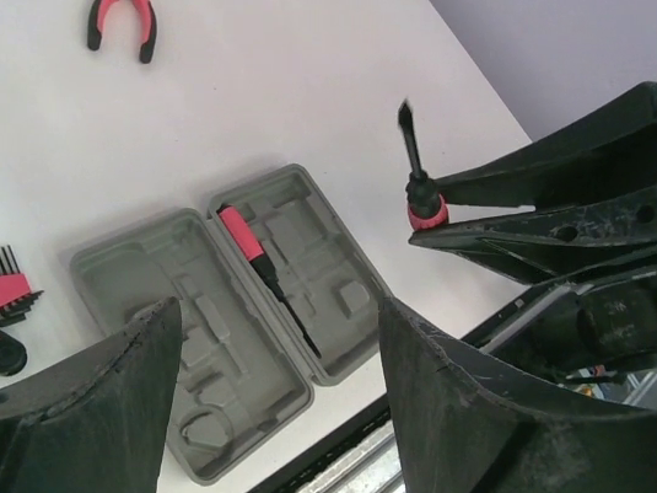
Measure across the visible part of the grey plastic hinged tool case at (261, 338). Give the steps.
True size ≈ 19.8 cm
Edges: (187, 211), (302, 409)
Size in pixels = √((302 - 187)² + (409 - 211)²) = 229 px
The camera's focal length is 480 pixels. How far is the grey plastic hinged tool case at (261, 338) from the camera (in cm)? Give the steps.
Distance = focal length × true size / size in pixels = 480 × 19.8 / 229 = 41.5 cm
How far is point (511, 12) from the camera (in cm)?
75.1
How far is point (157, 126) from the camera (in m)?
0.477
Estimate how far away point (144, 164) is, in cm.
45.3
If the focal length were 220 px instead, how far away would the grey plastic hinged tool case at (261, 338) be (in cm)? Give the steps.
Distance = focal length × true size / size in pixels = 220 × 19.8 / 229 = 19.0 cm
